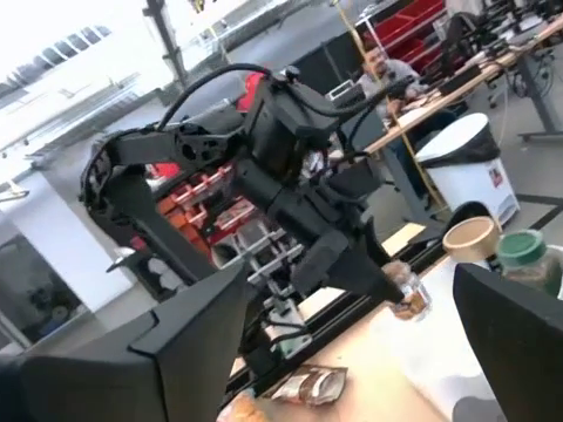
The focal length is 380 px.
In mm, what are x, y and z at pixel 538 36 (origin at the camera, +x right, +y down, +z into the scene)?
(1557, -1056, 2158)

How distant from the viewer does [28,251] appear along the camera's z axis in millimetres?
4696

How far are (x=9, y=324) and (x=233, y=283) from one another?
581.5 centimetres

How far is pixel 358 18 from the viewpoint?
15.126 ft

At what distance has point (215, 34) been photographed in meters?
4.517

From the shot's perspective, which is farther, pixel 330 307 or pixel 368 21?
pixel 368 21

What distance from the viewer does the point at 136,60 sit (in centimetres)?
412.0

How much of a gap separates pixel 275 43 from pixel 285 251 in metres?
3.308

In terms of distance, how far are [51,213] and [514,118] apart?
16.817 feet

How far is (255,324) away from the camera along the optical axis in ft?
1.942

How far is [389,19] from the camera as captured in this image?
4578 mm

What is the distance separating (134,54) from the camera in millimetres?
4036

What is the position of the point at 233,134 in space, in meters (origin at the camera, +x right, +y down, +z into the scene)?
(-0.044, -0.073, 0.368)

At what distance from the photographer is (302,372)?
54.8 cm

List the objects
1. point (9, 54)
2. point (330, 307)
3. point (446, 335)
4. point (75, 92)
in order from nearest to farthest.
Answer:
point (446, 335), point (330, 307), point (9, 54), point (75, 92)

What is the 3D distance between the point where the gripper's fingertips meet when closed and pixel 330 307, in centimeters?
57.5

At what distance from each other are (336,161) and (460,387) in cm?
23.2

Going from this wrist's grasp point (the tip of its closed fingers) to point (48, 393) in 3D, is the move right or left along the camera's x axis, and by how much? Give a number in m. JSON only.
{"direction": "left", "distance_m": 0.043}

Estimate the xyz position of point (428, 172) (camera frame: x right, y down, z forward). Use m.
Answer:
(0.842, -0.218, 2.101)

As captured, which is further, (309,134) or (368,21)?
(368,21)

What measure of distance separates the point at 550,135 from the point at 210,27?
3.626 m

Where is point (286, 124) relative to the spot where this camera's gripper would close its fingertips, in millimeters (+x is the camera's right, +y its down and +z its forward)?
(-14, -93, 217)

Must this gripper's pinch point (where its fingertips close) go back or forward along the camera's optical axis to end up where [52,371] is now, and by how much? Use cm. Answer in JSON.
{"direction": "back", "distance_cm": 6.8}

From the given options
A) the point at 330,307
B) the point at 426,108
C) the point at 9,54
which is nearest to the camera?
the point at 330,307

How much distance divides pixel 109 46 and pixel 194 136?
405.0 cm

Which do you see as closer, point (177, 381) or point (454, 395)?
point (177, 381)

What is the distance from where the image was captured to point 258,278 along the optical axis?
7.355ft
